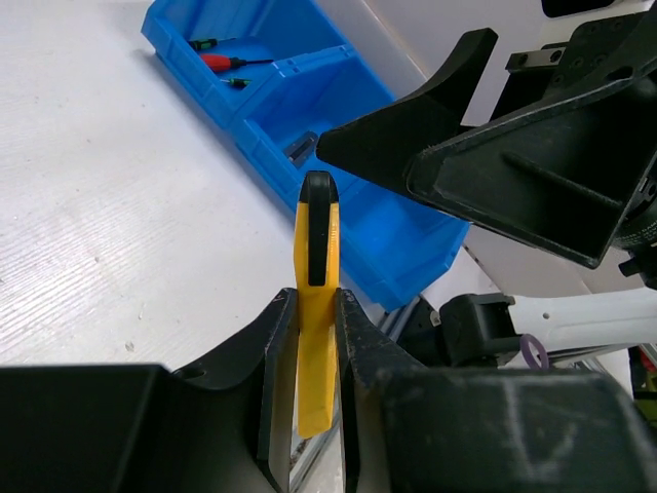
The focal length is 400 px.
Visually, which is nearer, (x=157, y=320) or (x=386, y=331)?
(x=157, y=320)

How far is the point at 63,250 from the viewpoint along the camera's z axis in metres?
0.335

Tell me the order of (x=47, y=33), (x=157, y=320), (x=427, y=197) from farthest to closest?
(x=47, y=33) > (x=157, y=320) > (x=427, y=197)

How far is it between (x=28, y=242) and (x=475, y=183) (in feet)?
1.147

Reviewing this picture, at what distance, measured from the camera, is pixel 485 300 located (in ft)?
1.421

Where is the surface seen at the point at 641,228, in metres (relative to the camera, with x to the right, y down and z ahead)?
(0.170, -0.013, 0.218)

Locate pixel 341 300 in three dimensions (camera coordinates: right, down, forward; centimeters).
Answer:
(0.3, 1.5, 12.7)

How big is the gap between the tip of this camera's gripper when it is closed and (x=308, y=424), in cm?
5.1

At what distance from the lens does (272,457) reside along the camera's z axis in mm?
78

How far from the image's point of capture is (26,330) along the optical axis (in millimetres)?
295

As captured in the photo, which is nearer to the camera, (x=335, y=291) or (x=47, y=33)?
(x=335, y=291)

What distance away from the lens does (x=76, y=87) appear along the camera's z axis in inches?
16.22

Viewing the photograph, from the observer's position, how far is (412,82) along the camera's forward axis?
644 mm

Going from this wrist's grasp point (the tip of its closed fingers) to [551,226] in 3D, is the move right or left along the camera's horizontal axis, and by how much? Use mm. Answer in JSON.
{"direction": "right", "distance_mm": 87}

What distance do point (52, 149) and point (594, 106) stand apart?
16.58 inches

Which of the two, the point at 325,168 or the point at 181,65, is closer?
the point at 181,65

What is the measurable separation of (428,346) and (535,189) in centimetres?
36.5

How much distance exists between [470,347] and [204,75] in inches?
16.70

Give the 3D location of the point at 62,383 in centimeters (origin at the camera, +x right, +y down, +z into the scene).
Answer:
(-2.3, 1.1, 3.4)

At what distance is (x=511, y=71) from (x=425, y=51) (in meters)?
0.455

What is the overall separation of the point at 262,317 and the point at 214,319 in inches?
11.68

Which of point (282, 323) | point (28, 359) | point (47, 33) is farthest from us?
point (47, 33)

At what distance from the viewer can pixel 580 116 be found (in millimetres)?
141

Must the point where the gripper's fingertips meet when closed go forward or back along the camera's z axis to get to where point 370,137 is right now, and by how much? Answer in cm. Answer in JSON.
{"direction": "forward", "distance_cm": 5.2}

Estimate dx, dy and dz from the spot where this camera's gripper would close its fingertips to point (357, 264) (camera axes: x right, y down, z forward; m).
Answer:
(0.038, -0.001, 0.347)

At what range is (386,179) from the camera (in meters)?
0.213

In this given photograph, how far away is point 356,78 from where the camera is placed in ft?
1.976
